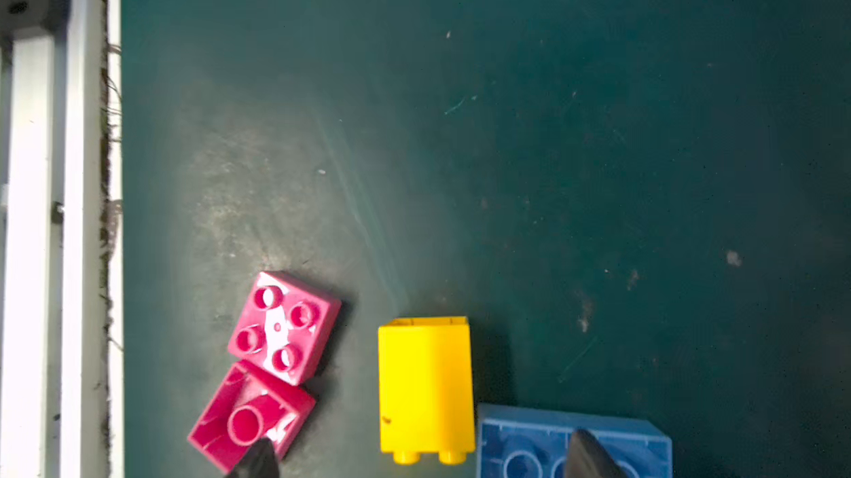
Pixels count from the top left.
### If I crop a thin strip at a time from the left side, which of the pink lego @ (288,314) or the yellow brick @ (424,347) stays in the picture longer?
The yellow brick

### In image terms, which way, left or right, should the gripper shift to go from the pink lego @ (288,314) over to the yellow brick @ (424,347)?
Right

